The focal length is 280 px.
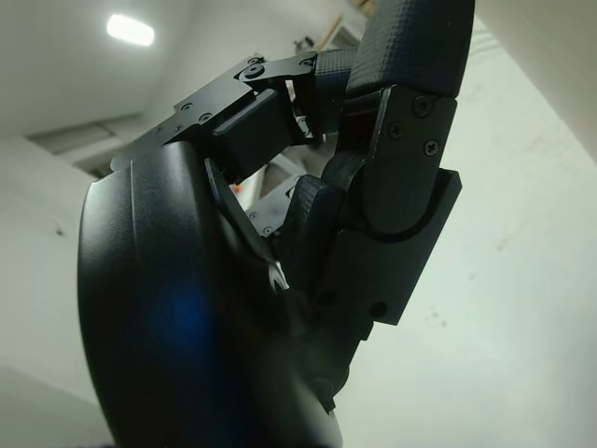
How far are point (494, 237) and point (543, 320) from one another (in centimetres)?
6.9

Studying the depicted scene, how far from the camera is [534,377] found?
5.76 inches

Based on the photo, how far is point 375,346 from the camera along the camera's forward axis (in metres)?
0.256

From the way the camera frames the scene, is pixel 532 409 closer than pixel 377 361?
Yes

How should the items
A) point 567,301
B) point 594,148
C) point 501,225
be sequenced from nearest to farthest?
1. point 594,148
2. point 567,301
3. point 501,225

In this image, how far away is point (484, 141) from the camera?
26.8 centimetres

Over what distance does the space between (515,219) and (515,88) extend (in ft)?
0.497

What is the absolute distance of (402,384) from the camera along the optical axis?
0.214 m

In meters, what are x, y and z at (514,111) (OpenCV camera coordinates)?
(0.206, -0.097, 0.254)

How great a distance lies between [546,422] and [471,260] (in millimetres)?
109

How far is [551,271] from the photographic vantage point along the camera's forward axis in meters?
0.165

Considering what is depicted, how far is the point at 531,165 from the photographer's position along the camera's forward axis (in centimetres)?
21.3

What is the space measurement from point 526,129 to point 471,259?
12.3 cm

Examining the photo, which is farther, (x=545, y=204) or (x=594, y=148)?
(x=545, y=204)

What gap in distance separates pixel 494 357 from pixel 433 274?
8.2cm

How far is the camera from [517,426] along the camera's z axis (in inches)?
5.56

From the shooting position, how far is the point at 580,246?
0.157 m

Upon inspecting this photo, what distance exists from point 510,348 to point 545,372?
21 millimetres

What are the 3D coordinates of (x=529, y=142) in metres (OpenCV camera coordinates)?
(0.194, -0.061, 0.224)

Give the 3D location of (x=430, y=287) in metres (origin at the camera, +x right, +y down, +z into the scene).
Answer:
(0.119, 0.061, 0.236)

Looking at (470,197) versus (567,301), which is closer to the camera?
(567,301)

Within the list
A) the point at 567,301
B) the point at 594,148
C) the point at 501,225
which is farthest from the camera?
the point at 501,225

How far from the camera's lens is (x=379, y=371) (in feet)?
0.785
